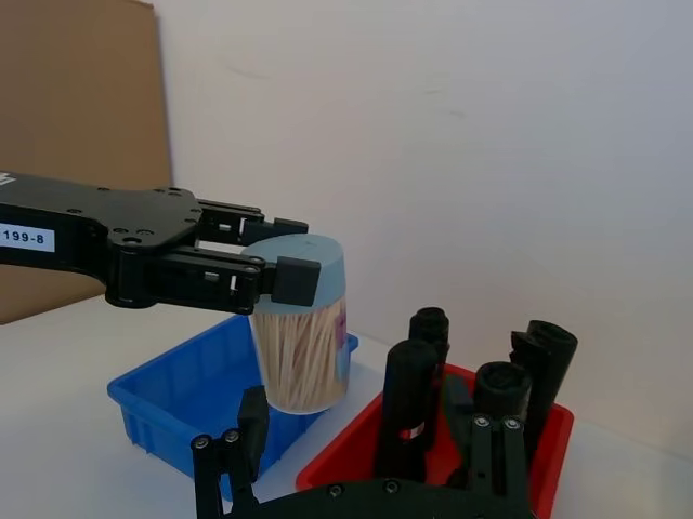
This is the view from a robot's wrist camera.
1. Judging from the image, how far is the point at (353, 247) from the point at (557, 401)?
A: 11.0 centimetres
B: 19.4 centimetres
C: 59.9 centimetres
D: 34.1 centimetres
D
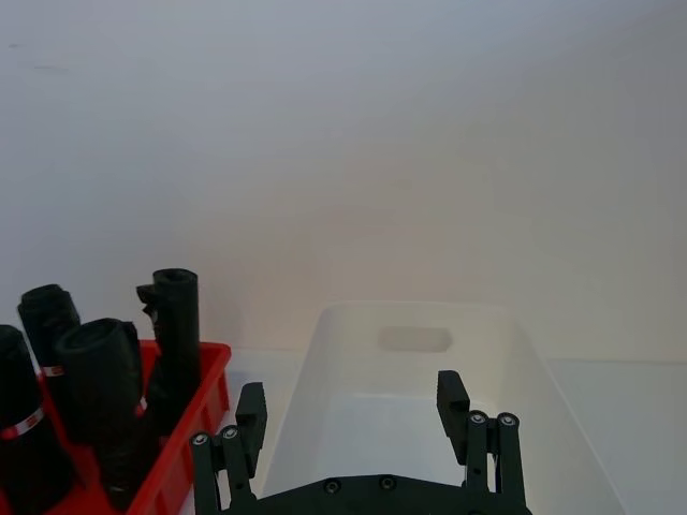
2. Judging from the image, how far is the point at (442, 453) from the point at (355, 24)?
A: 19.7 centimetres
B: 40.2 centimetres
B
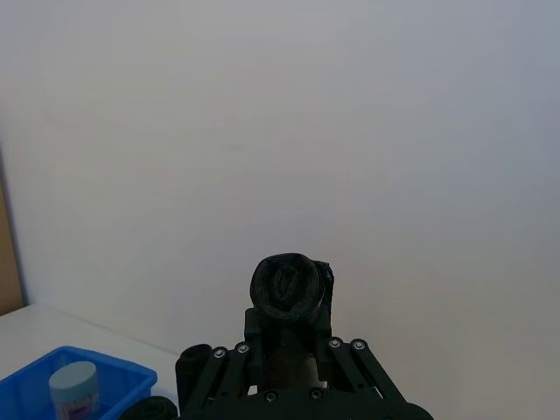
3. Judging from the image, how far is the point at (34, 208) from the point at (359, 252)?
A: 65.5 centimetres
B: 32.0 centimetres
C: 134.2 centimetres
A
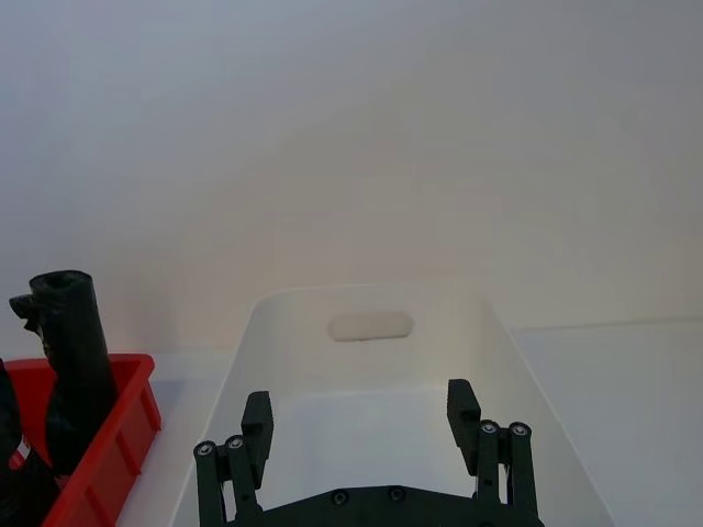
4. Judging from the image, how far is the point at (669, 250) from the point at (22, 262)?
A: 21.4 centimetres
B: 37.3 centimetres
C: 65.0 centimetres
C
